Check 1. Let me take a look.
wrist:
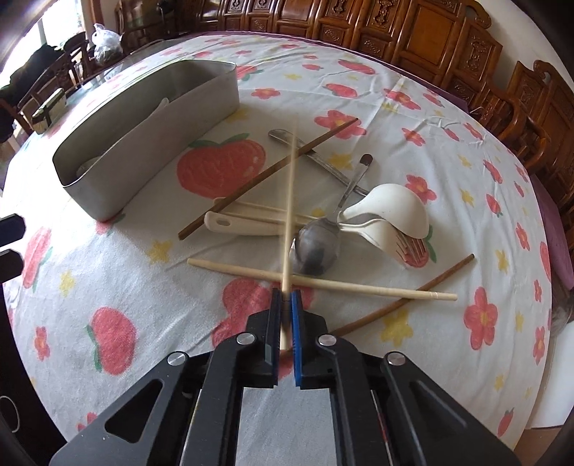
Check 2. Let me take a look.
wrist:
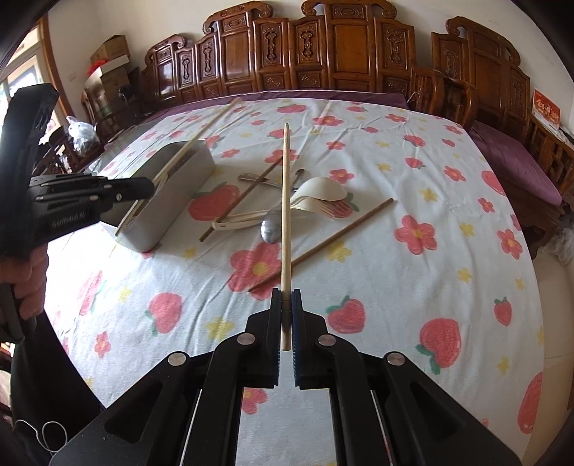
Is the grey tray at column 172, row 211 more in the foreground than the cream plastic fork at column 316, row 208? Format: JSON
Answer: {"estimate": false}
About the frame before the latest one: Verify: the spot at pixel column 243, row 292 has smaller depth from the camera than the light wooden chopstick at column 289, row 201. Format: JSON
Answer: {"estimate": true}
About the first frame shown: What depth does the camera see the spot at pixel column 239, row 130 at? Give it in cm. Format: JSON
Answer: {"estimate_cm": 19.9}
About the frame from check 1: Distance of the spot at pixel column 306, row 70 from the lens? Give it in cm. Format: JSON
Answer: {"estimate_cm": 28.8}
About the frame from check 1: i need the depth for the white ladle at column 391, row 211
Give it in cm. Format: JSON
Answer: {"estimate_cm": 13.9}
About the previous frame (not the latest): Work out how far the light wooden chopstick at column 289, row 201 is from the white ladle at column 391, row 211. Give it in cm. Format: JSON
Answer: {"estimate_cm": 7.3}
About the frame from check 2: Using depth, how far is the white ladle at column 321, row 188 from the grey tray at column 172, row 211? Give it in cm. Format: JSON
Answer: {"estimate_cm": 20.7}
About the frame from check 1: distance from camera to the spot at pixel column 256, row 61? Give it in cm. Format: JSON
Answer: {"estimate_cm": 30.2}
